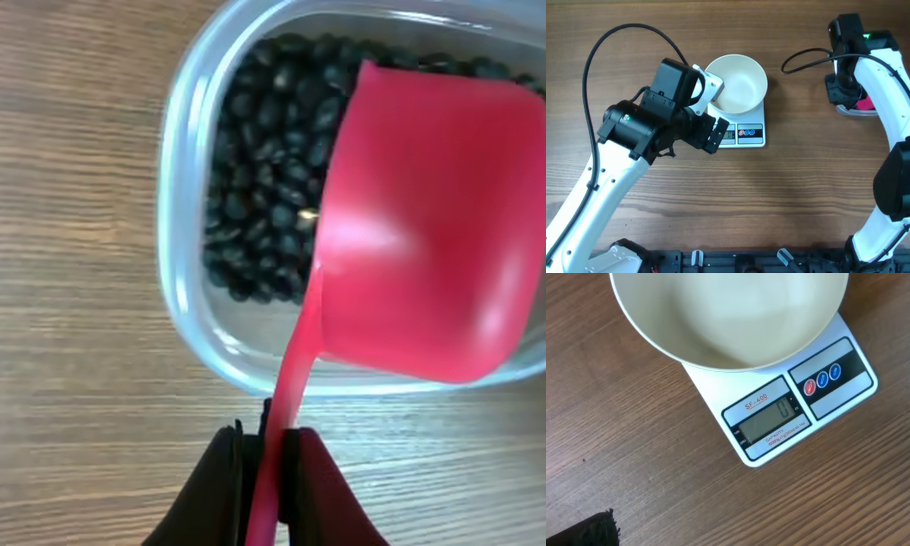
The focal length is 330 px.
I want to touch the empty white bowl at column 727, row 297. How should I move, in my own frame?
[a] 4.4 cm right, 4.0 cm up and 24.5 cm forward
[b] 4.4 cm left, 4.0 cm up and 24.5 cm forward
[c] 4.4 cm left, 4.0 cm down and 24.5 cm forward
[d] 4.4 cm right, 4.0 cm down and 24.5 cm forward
[b] 4.4 cm left, 4.0 cm up and 24.5 cm forward
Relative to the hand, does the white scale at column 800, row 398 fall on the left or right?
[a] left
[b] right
[b] right
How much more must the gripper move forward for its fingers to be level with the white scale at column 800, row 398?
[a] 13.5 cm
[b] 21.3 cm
[b] 21.3 cm
